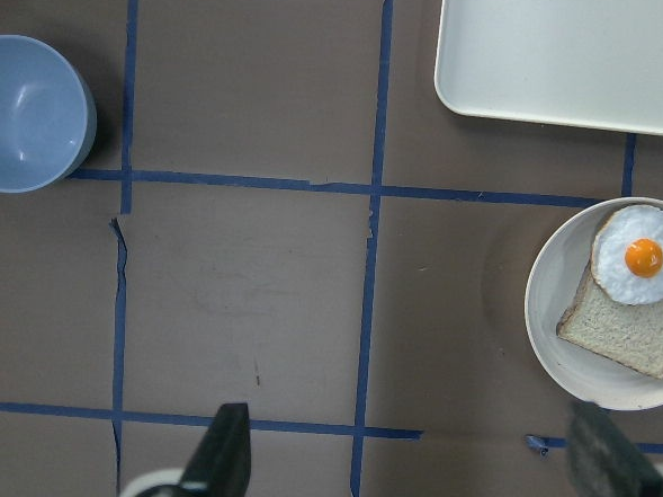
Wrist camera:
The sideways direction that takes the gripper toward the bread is right.
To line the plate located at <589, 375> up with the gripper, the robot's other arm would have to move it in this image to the left.
